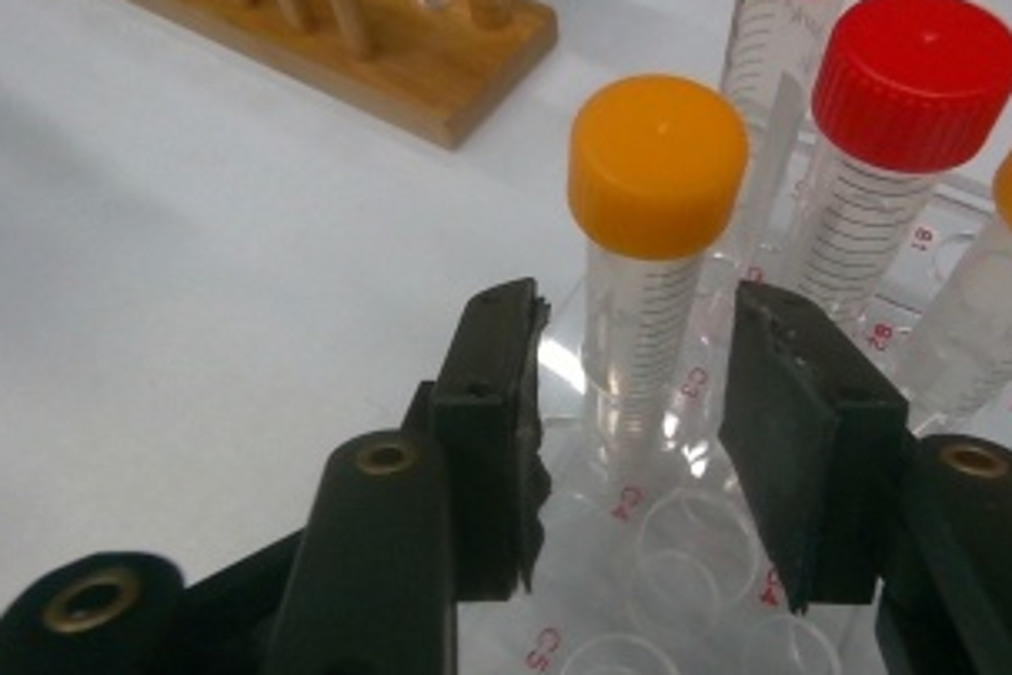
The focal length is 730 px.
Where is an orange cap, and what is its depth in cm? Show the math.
Location: (659, 131)
Opposite edges: (657, 78), (657, 258)
Size in the image = 258 - 78 = 180 px
Real size ≈ 2.2 cm
Distance = focal length × real size / size in the image = 730 × 2.2 / 180 = 8.9 cm
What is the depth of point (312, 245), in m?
0.229
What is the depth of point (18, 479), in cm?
19.0
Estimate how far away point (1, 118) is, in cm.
26.5
